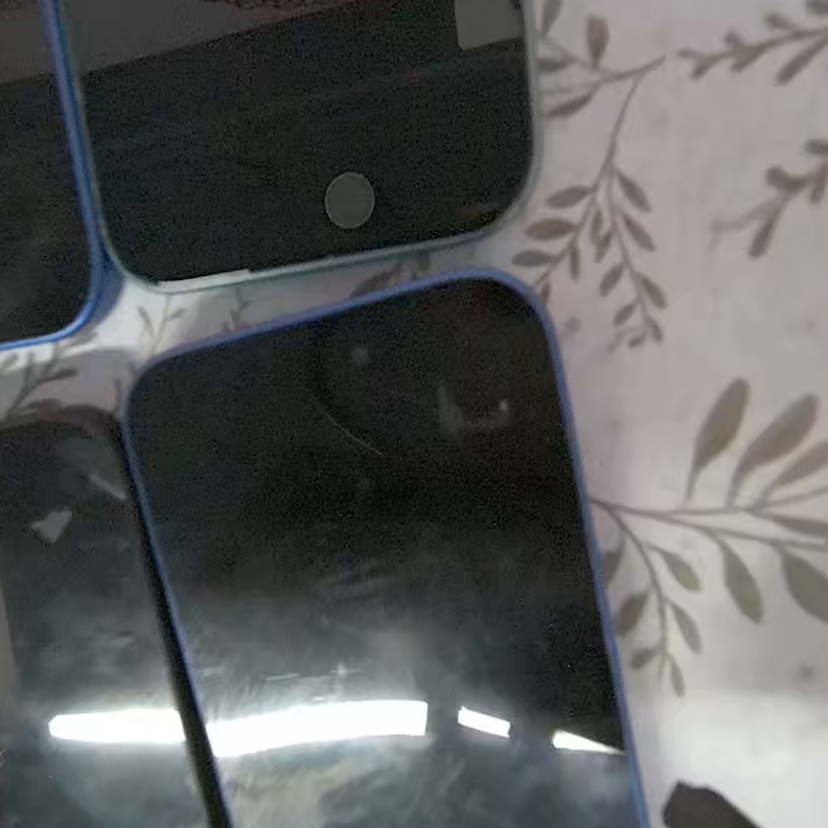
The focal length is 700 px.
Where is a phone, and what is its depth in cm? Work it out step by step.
Pixel: (349, 449)
Opposite edges: (210, 746), (612, 662)
Apparent size = √((612 - 210)² + (746 - 662)²) = 411 px
True size ≈ 7.1 cm
Distance = focal length × true size / apparent size = 700 × 7.1 / 411 = 12.1 cm
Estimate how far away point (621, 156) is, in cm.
10.3
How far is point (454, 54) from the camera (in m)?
0.098
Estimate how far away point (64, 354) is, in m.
0.130
